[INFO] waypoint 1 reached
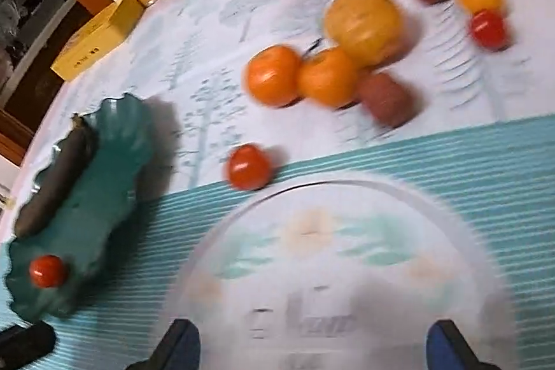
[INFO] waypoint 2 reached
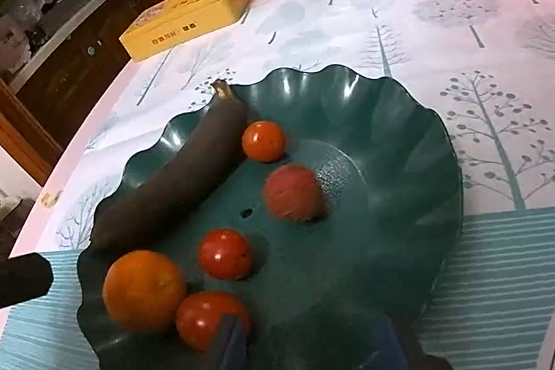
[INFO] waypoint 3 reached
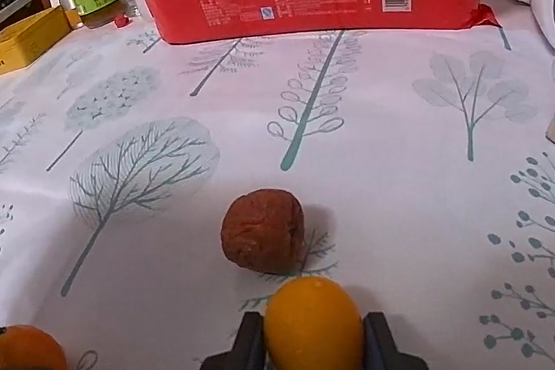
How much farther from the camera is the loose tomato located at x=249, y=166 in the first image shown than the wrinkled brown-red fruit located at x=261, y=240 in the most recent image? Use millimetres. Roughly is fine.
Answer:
96 mm
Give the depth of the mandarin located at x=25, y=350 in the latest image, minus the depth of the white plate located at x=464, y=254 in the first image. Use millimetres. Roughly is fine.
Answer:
-62 mm
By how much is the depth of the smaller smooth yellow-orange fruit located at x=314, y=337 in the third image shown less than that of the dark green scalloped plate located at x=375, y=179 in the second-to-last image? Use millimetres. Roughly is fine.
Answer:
113 mm
